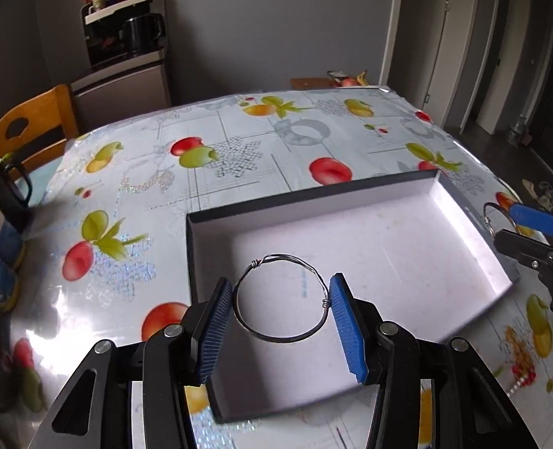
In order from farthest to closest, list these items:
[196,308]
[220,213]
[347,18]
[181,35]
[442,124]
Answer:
1. [442,124]
2. [347,18]
3. [181,35]
4. [220,213]
5. [196,308]

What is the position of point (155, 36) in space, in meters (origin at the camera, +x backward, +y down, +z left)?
(-0.764, -0.816, 0.536)

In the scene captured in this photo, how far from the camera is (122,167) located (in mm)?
323

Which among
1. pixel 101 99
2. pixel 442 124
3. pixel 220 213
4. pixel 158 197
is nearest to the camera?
pixel 220 213

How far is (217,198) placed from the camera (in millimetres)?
278

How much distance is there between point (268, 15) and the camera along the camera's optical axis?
36.23 inches

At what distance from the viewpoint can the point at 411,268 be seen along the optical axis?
8.46 inches

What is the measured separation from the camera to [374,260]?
22.2cm

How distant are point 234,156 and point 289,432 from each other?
319 millimetres

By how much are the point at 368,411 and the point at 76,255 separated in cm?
33.2

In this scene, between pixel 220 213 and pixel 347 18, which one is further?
pixel 347 18

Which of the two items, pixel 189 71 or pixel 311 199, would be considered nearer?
pixel 311 199

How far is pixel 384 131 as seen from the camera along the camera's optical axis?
15.18 inches

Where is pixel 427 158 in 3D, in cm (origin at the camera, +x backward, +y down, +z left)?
(-34.0, -10.7, -24.3)

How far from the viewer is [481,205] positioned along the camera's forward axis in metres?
0.27

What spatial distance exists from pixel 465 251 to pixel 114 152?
1.749 feet

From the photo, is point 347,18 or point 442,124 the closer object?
point 347,18

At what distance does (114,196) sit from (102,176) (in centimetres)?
7.1

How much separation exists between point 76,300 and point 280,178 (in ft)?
0.90

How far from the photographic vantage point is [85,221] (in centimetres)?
25.6

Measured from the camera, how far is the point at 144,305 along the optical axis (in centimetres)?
19.5

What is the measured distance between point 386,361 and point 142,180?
0.34m

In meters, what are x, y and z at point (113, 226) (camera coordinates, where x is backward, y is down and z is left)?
(-0.252, 0.003, 0.194)
